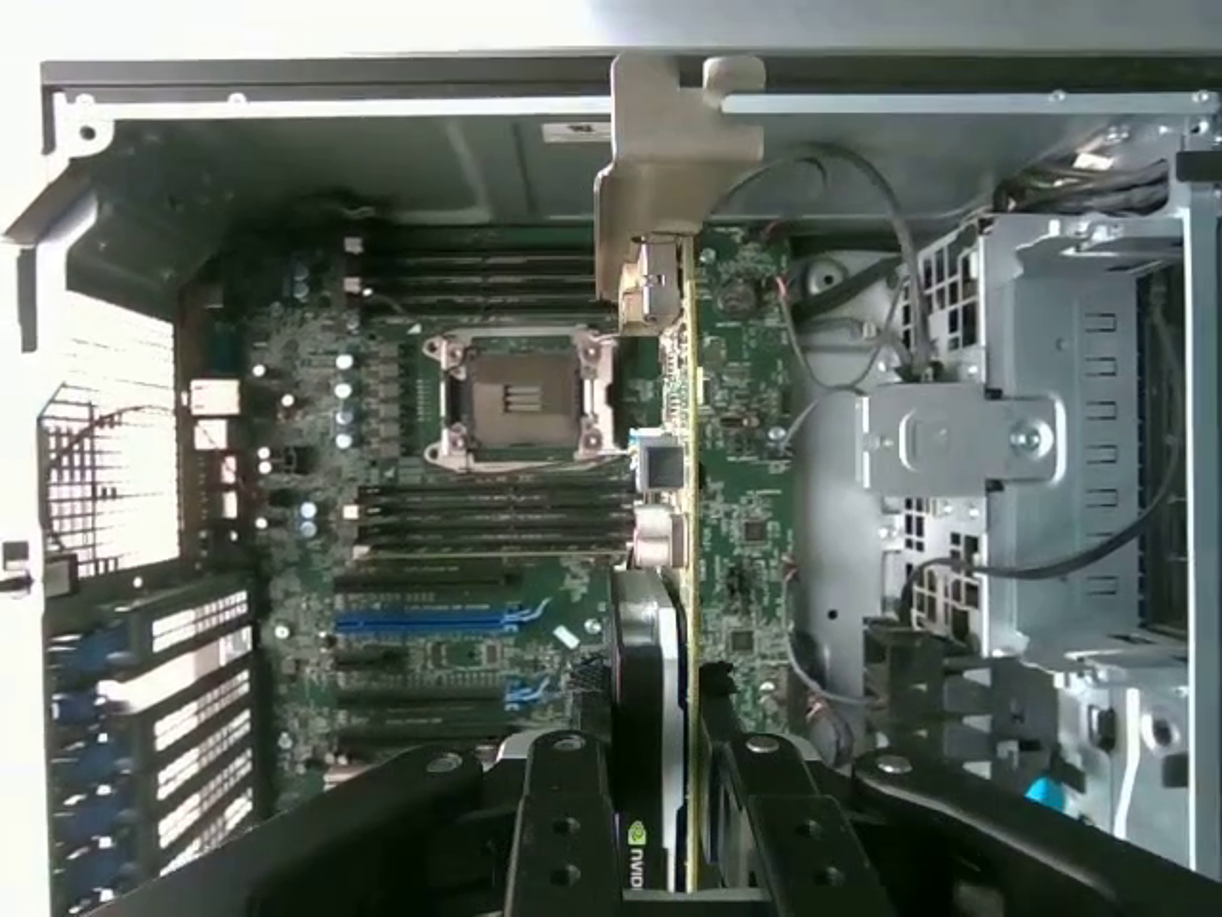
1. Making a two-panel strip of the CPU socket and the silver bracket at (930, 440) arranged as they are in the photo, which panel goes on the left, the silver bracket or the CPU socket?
the CPU socket
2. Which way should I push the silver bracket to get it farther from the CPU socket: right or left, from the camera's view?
right
